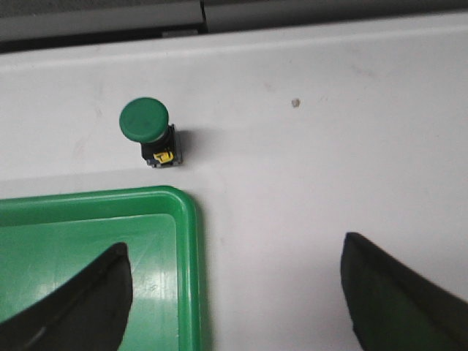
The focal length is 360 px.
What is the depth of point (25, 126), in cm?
36.8
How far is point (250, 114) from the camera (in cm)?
36.1
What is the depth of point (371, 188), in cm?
33.2
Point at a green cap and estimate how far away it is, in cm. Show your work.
Location: (143, 121)
Edges: (121, 115), (167, 124)
Apparent size = sqrt((167 - 121)^2 + (124 - 115)^2) = 47 px
Actual size ≈ 3.7 cm
Depth = focal length * actual size / apparent size = 360 * 3.7 / 47 = 28.3 cm
